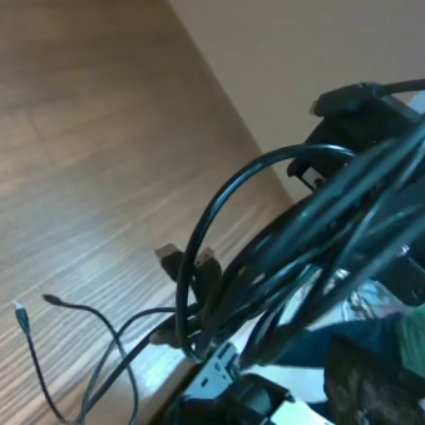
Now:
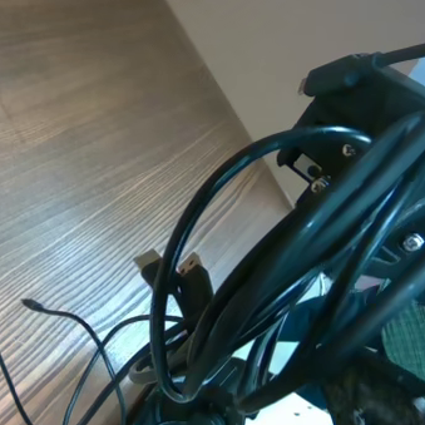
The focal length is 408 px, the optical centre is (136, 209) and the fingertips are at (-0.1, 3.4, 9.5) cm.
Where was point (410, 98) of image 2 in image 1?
[404, 124]
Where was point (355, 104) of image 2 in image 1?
[358, 127]
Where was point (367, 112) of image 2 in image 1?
[368, 134]
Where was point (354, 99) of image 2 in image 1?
[357, 122]
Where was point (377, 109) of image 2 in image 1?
[378, 132]
